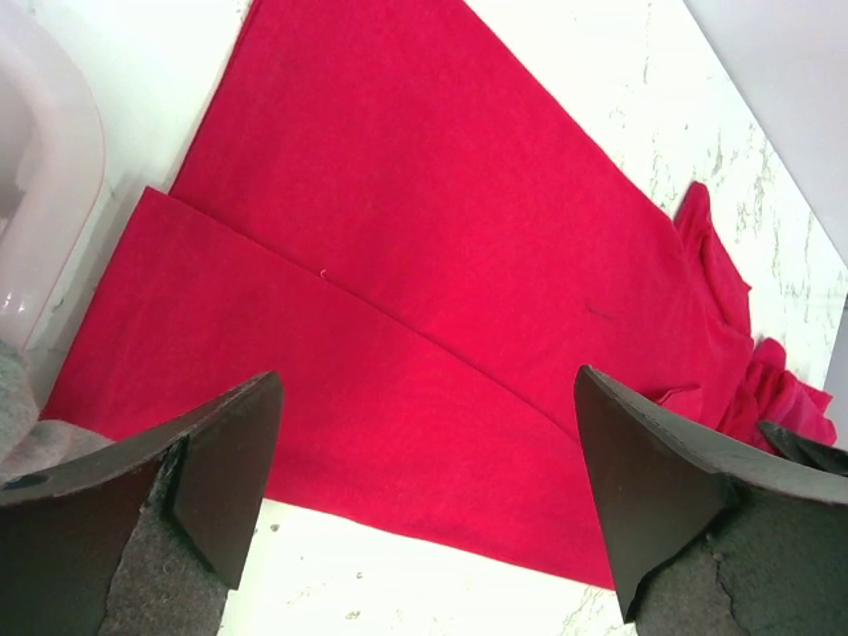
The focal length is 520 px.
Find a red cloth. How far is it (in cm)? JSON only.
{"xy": [392, 231], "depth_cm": 31.1}
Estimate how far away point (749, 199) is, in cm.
57.6
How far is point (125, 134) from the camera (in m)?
0.229
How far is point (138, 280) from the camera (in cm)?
23.2
